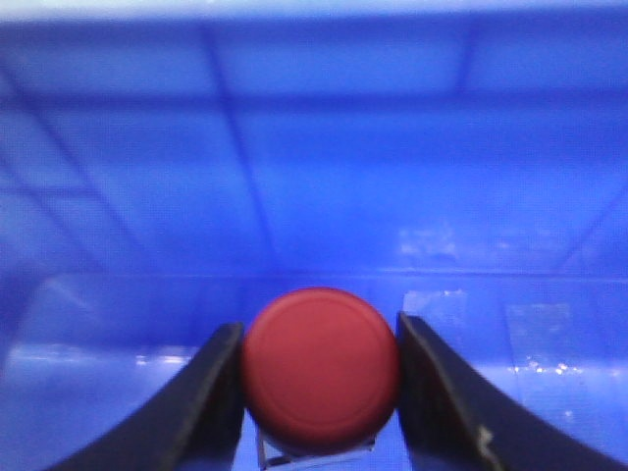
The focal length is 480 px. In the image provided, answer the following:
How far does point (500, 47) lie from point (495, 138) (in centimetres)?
3.5

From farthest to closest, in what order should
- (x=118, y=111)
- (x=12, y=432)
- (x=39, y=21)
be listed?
(x=12, y=432), (x=118, y=111), (x=39, y=21)

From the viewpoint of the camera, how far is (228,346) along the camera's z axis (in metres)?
0.098

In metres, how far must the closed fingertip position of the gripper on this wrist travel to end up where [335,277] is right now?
0.127

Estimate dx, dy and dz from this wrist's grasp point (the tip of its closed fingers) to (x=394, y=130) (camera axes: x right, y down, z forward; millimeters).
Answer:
(24, -62, 37)

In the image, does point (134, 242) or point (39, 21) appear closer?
point (39, 21)

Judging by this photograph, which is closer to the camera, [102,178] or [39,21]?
[39,21]

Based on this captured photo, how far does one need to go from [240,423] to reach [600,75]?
0.421 ft

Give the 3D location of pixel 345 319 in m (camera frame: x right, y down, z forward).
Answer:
(0.006, 0.021, 0.106)

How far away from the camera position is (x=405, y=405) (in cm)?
8.2

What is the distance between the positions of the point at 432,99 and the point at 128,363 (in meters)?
0.184

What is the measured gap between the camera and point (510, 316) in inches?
9.13

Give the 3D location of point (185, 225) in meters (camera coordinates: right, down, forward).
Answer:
(-0.057, 0.000, 0.209)

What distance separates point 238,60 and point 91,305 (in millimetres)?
171

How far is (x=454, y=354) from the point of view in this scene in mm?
92

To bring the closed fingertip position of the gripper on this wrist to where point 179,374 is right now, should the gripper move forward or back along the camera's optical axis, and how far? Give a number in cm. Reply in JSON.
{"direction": "back", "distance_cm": 2.8}

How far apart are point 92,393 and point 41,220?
83 millimetres

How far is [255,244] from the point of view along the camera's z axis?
8.69 inches

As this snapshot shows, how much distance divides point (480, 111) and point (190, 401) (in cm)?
11.5

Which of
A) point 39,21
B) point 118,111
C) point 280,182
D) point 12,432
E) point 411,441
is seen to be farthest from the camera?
point 12,432

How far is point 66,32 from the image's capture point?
0.427ft

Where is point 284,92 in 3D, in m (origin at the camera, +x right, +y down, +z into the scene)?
(-0.010, -0.039, 0.143)

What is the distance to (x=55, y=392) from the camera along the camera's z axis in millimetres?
226

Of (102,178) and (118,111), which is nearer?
(118,111)

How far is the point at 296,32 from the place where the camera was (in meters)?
0.126

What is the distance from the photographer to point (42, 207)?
0.665ft

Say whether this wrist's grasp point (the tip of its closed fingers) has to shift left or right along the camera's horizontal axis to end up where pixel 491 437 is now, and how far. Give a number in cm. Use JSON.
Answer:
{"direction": "right", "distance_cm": 2.3}
